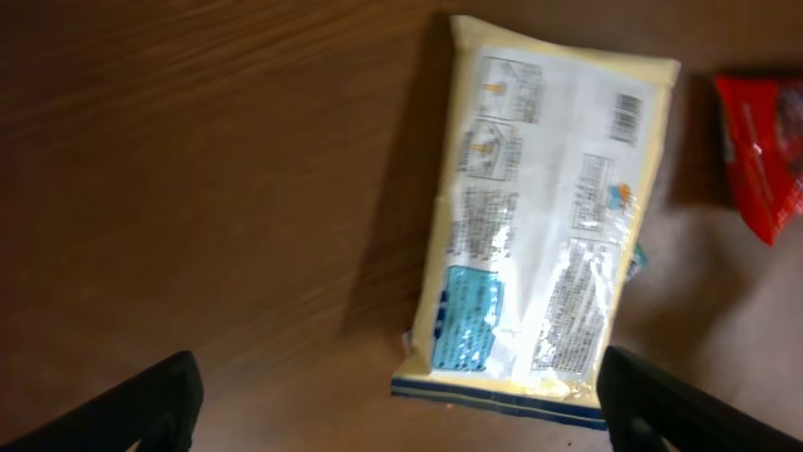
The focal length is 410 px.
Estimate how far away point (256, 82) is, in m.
0.227
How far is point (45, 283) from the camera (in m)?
0.231
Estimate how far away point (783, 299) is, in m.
0.329
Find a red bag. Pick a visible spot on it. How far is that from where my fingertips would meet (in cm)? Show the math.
Where the fingertips would meet: pixel (398, 371), depth ≈ 9.5 cm
Red bag: pixel (762, 101), depth ≈ 25.6 cm
Ahead = object depth - fingertip depth = 25.6 - 9.5 = 16.1 cm
Right of the fingertips ≈ 22.9 cm
Down from the fingertips ≈ -11.4 cm
Total distance = √(ahead² + right² + down²) = √(16.1² + 22.9² + (-11.4)²) = 30.2 cm
